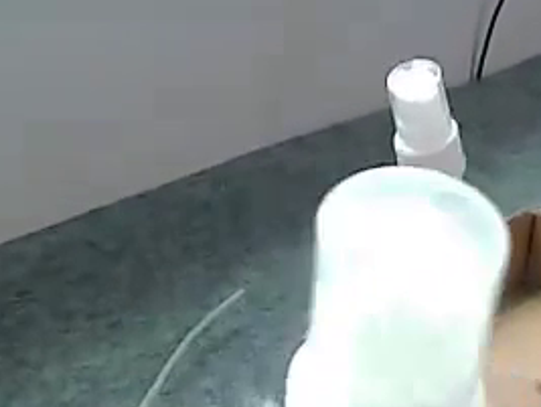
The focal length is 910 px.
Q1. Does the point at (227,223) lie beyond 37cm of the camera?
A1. yep

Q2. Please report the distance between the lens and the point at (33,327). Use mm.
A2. I'd estimate 442mm.

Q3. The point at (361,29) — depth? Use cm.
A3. 62.8cm.

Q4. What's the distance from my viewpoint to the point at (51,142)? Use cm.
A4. 51.4cm.

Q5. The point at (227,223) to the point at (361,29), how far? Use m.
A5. Roughly 0.184m in a straight line.

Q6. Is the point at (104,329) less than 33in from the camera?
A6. yep

